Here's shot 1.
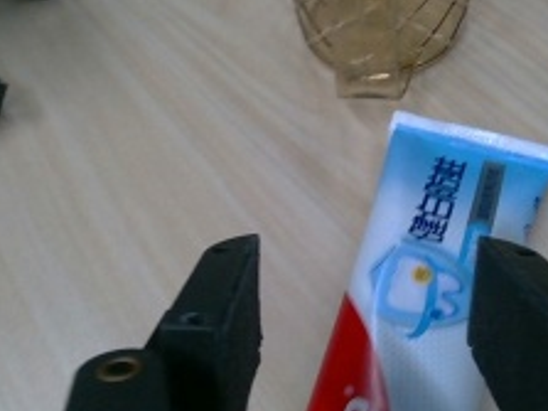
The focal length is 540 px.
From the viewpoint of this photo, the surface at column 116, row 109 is 23.7 cm away.
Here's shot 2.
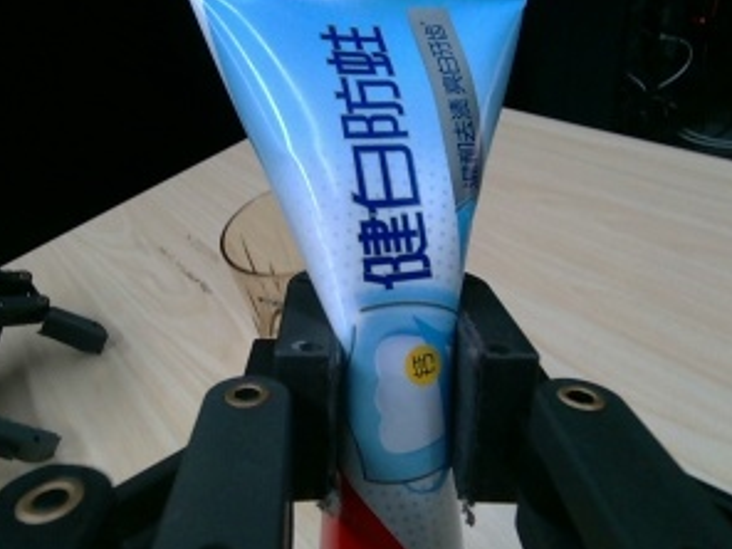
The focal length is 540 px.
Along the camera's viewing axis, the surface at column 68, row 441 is 30.3 cm out.
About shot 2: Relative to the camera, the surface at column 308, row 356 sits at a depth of 7.4 cm.
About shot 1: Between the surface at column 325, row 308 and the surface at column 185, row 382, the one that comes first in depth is the surface at column 185, row 382.
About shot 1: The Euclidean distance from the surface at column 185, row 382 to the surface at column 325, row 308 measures 10.6 cm.
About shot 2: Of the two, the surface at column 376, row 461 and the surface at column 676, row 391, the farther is the surface at column 676, row 391.
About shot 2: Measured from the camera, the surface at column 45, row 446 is 27.5 cm away.
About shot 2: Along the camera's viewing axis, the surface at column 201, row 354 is 33.8 cm out.
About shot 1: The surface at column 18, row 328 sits 18.9 cm from the camera.
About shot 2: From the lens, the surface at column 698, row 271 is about 32.5 cm away.
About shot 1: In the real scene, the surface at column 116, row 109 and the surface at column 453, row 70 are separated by 14.2 cm, point to point.
